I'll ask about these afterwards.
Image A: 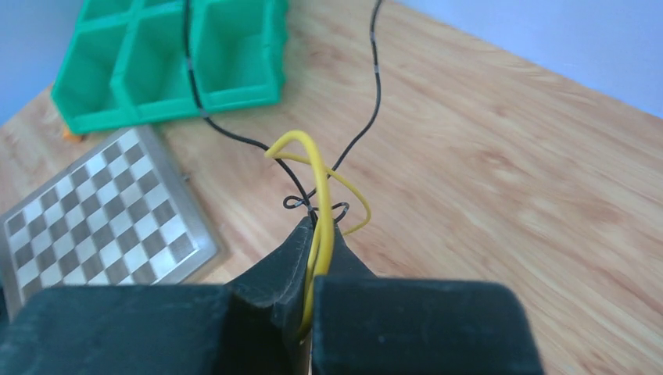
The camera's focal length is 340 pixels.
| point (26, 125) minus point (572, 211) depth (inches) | 10 |
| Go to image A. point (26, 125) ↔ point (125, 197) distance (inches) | 13 |
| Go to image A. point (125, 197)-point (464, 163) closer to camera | point (464, 163) |
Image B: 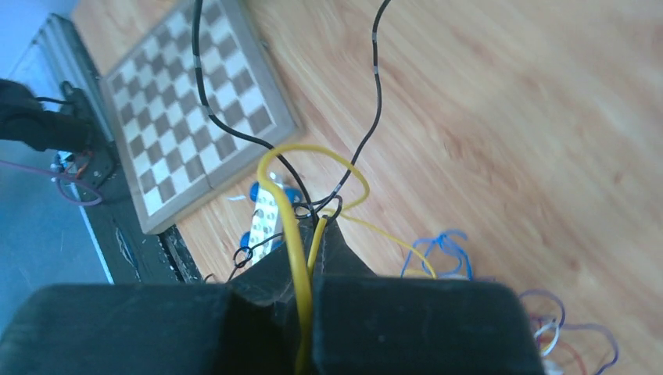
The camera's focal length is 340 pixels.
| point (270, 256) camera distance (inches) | 4 |
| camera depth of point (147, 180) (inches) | 19 |
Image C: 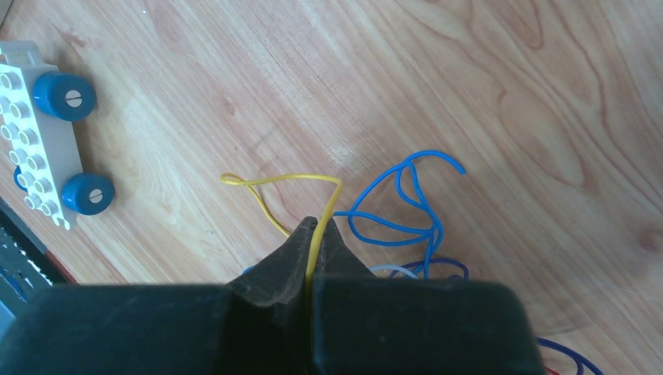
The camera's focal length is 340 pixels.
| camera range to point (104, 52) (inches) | 7 |
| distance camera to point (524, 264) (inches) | 6 |
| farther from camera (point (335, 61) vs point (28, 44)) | point (28, 44) |
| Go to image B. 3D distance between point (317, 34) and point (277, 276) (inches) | 16 |
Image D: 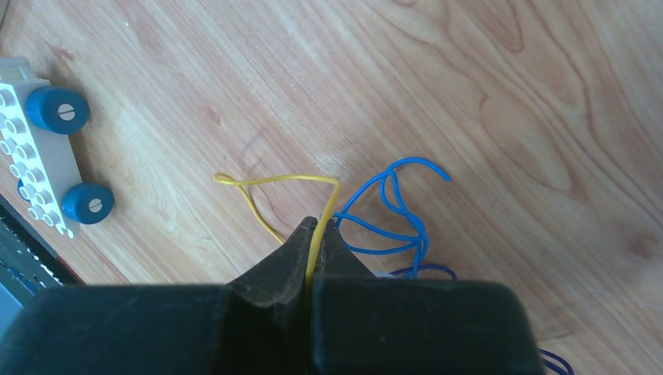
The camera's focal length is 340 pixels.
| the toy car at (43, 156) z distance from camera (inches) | 8 |
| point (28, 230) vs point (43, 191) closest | point (43, 191) |
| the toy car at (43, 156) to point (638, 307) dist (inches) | 12 |
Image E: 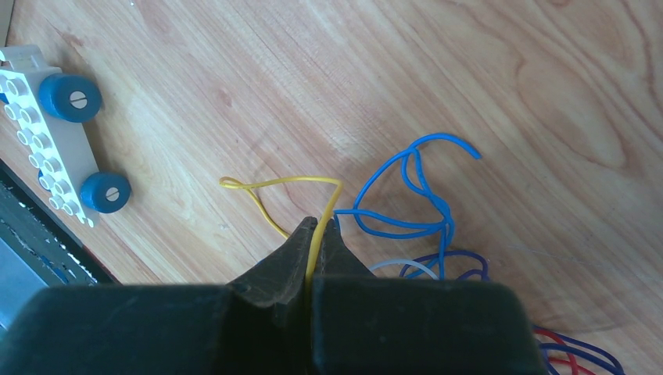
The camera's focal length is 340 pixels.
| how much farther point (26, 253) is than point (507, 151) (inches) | 11 |
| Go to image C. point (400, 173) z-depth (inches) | 6 |
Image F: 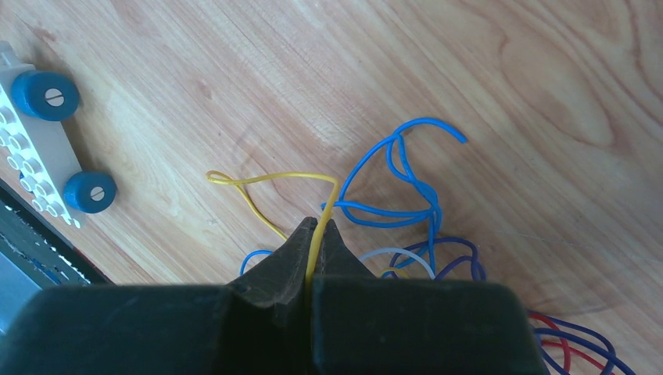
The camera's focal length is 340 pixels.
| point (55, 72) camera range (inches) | 8 |
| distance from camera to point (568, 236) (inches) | 5 |
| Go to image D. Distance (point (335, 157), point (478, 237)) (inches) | 3 |
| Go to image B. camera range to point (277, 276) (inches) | 3 |
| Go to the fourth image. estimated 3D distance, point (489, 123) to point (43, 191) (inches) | 10 |
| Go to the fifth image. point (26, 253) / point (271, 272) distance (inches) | 18 |
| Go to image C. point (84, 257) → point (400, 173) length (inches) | 11 |
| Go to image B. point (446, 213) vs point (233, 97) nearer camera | point (446, 213) |
